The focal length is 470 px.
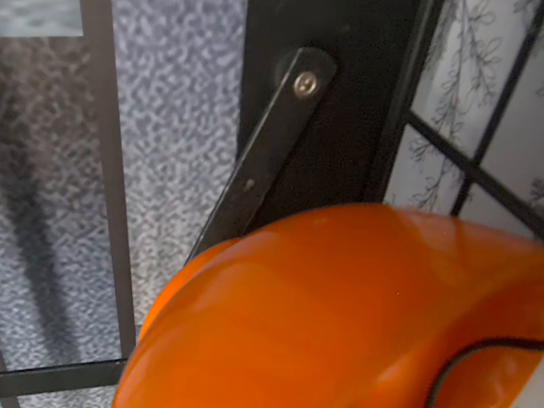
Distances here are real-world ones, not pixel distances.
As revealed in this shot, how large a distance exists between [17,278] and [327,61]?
22.2cm

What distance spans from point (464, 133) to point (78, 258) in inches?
8.13

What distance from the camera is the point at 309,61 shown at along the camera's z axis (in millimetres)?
125

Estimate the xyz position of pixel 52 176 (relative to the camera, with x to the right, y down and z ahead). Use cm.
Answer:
(-11.4, -1.3, 23.4)

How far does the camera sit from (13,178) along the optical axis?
228 mm

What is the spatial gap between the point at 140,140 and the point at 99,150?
0.021m

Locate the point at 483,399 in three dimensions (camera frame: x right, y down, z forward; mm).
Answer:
(55, 49, 131)

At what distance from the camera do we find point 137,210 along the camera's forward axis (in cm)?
25.9

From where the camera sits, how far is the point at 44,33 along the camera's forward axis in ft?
0.662

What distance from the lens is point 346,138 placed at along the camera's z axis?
5.49 inches

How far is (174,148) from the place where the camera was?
0.247m

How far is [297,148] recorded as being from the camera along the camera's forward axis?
0.447 feet

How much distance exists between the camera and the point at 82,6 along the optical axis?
0.202m

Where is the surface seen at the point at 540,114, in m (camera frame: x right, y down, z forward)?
(0.062, -0.018, 0.133)

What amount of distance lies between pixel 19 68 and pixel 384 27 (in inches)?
6.25

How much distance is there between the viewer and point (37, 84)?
0.211 meters

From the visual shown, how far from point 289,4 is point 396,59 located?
31 mm

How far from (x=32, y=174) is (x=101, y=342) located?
0.127 meters
